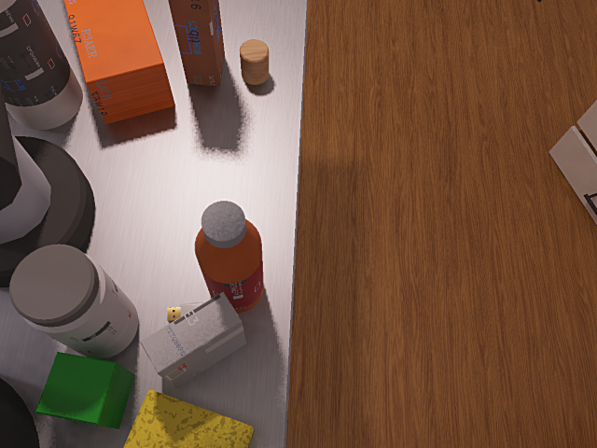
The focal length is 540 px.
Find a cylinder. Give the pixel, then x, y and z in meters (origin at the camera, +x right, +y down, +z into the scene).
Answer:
(254, 62), at (-0.046, -0.168, 0.558)

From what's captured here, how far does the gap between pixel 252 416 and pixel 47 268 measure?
0.207 metres

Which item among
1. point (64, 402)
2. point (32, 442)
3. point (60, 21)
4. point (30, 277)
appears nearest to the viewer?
point (30, 277)

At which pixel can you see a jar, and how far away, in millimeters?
(73, 301), 356 millimeters

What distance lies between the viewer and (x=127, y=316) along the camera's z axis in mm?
440

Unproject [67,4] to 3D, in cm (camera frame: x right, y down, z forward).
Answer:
(-23.1, -22.0, 53.8)

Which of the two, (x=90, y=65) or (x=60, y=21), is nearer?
(x=90, y=65)

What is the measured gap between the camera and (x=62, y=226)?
18.82 inches

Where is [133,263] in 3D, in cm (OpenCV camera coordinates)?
(-15.4, 3.7, 50.4)

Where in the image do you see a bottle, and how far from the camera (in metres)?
(230,255), 0.378 metres

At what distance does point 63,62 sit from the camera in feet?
1.714

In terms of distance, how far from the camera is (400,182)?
1.555 m

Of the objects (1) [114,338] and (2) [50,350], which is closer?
(1) [114,338]

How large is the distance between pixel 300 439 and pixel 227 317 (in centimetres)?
96.9

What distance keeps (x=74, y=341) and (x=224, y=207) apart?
152 mm

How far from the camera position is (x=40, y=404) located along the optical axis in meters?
0.392

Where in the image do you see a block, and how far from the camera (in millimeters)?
(86, 390), 397 millimeters

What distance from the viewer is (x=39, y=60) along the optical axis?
484 millimetres

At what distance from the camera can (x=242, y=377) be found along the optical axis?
1.531ft

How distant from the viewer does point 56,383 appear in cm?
39.8

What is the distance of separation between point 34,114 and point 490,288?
1223mm
